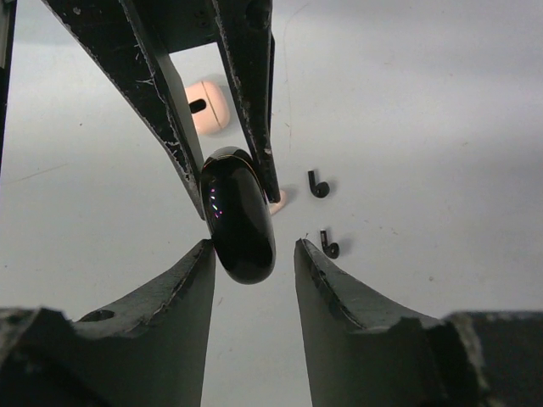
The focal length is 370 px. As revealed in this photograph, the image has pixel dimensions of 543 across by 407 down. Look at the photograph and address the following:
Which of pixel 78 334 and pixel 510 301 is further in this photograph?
pixel 510 301

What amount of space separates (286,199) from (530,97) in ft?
0.92

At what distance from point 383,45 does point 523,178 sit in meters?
0.20

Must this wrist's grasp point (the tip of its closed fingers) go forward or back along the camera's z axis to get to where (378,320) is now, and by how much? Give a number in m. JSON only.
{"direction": "back", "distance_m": 0.079}

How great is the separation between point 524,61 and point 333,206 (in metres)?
0.26

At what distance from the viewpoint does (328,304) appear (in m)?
0.08

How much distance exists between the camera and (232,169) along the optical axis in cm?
13.6

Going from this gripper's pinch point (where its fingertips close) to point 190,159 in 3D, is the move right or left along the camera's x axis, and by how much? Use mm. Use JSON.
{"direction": "left", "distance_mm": 24}

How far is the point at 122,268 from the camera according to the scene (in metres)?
0.37

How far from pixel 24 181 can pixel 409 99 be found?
41.8 centimetres

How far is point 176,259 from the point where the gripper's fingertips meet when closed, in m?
0.24

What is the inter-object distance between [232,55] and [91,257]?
32.4 cm

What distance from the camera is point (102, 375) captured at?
46mm

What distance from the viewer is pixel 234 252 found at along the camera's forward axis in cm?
13.7

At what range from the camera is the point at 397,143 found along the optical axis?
1.266ft

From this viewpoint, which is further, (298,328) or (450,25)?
(450,25)

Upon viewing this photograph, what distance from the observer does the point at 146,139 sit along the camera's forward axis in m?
0.38

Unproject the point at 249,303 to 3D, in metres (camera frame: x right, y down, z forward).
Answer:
(-0.022, 0.101, 0.366)

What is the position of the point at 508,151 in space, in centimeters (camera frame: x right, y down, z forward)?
(24.7, -5.4, 38.7)

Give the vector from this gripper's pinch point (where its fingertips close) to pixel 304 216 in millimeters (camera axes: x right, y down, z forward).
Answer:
(40, -4, 227)

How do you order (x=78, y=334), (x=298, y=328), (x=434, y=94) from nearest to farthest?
(x=78, y=334)
(x=298, y=328)
(x=434, y=94)

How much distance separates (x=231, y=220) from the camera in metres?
0.13

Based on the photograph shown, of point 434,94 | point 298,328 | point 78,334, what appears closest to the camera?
point 78,334

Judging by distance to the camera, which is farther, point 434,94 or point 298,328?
point 434,94

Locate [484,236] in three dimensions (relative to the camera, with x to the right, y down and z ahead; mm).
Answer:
(216, 34, 377)

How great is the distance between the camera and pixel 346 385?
67mm

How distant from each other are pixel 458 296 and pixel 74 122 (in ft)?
1.44
